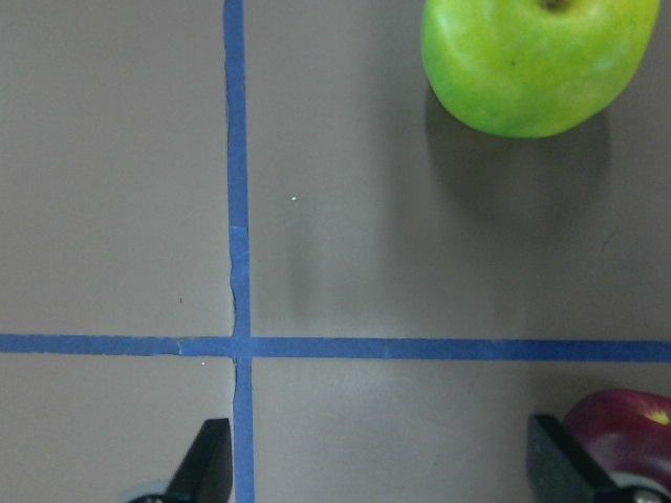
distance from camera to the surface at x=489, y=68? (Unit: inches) Estimated at 6.3 inches.
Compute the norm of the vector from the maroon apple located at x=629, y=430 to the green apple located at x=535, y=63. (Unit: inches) That's roughly 5.3 inches.
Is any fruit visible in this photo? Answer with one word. Yes
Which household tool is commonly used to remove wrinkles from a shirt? A clothes iron
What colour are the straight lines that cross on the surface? Blue
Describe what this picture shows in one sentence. A green apple and a dark red apple sit on a grey surface marked with crossing strips of blue tape, with dark gripper fingers at the bottom edge.
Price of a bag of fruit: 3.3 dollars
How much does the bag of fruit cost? The bag of fruit costs 3.3 dollars.
